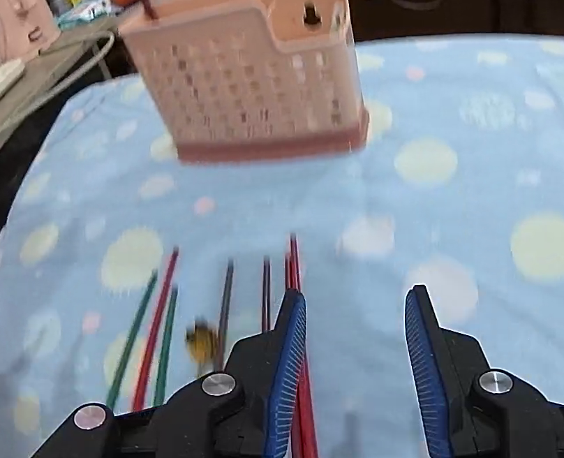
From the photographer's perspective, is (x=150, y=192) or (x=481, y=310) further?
(x=150, y=192)

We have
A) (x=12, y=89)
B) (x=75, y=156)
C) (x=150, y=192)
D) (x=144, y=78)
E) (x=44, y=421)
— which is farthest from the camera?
(x=12, y=89)

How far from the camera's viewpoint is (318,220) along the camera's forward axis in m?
0.320

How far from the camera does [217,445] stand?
0.071m

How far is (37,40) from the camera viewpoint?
25.58 inches

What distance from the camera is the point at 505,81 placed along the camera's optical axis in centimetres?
37.2

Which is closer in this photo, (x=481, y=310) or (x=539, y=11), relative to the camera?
(x=481, y=310)

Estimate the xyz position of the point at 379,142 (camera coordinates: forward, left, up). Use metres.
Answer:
(0.359, -0.083, 0.074)

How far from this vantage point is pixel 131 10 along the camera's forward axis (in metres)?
0.752

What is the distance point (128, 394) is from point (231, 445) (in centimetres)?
23.3

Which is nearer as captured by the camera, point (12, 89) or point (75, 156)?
point (75, 156)

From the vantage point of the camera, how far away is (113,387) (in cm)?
27.5

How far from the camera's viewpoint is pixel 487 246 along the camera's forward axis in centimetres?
26.4

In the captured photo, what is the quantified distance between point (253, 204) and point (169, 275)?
0.291 ft

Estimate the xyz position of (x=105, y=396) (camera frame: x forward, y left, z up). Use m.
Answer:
(0.272, 0.128, -0.118)

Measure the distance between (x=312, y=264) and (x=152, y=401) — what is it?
0.145m

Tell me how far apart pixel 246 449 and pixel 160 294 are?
260mm

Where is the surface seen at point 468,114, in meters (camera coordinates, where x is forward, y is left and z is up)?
(0.353, -0.166, 0.102)

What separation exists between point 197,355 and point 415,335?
200mm

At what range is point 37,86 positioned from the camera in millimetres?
547

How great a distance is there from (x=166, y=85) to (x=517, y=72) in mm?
346

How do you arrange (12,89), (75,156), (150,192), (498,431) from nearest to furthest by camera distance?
1. (498,431)
2. (150,192)
3. (75,156)
4. (12,89)

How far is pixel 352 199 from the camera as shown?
0.325 metres
